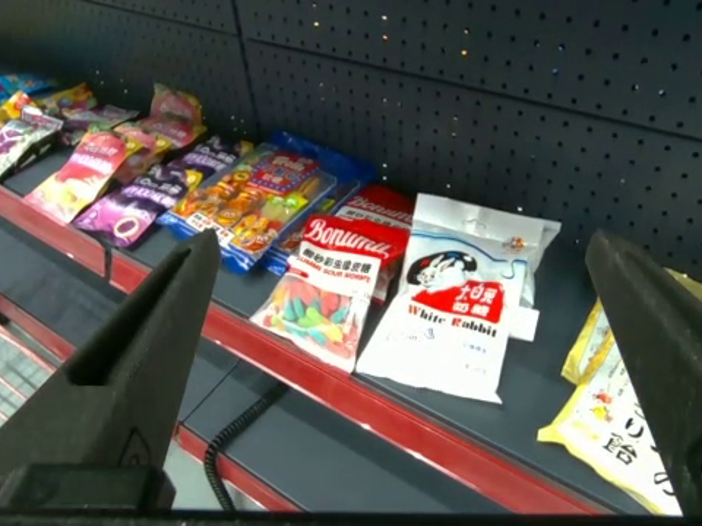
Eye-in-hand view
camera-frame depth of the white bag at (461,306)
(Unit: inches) Around 19.0 inches
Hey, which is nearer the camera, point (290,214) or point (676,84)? Point (676,84)
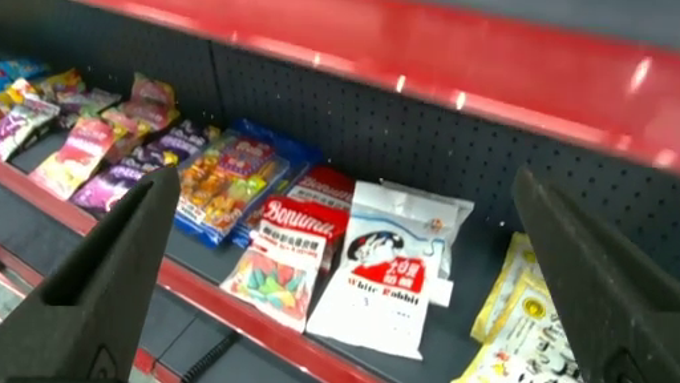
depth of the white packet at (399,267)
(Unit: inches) Around 22.0 inches
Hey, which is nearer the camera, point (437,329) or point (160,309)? Point (437,329)
